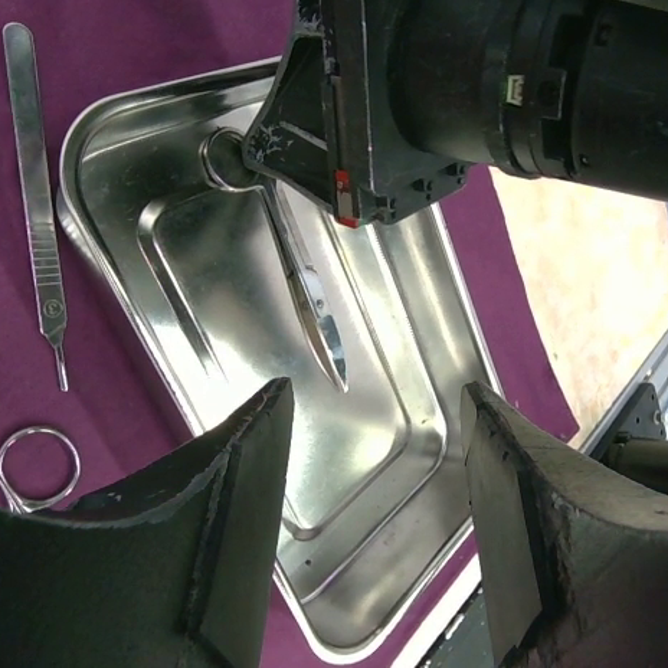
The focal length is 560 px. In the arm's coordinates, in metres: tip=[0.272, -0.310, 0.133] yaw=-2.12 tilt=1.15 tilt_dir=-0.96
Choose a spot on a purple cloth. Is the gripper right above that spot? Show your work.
Purple cloth: pixel (113, 35)
Spot straight below the gripper: (196, 394)
Gap right in the picture ≈ -0.045 m
Gap up in the picture ≈ 0.139 m
Picture right, in the arm's axes = (cos(yaw), sin(yaw)) = (cos(-2.12), sin(-2.12)) = (-0.522, -0.853)
Picture up, in the arm's axes = (-sin(yaw), cos(yaw)) = (0.853, -0.522)
Move = gap right * picture right + gap up * picture up = -0.045 * (-0.522, -0.853) + 0.139 * (0.853, -0.522) = (0.142, -0.034) m
New position = tip + move = (0.272, -0.310) + (0.142, -0.034) = (0.414, -0.344) m
Distance to move = sqrt(0.142^2 + (-0.034)^2) = 0.146 m
Lined up (within 0.02 m)? 0.146 >= 0.02, so no
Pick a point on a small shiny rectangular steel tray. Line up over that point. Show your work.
Small shiny rectangular steel tray: pixel (183, 249)
Spot straight below the gripper: (196, 394)
Gap right in the picture ≈ -0.010 m
Gap up in the picture ≈ 0.060 m
Picture right, in the arm's axes = (cos(yaw), sin(yaw)) = (cos(-2.12), sin(-2.12)) = (-0.522, -0.853)
Picture up, in the arm's axes = (-sin(yaw), cos(yaw)) = (0.853, -0.522)
Move = gap right * picture right + gap up * picture up = -0.010 * (-0.522, -0.853) + 0.060 * (0.853, -0.522) = (0.056, -0.023) m
New position = tip + move = (0.272, -0.310) + (0.056, -0.023) = (0.328, -0.333) m
Distance to move = sqrt(0.056^2 + (-0.023)^2) = 0.061 m
Lined up before moving (within 0.02 m)? 0.061 >= 0.02, so no
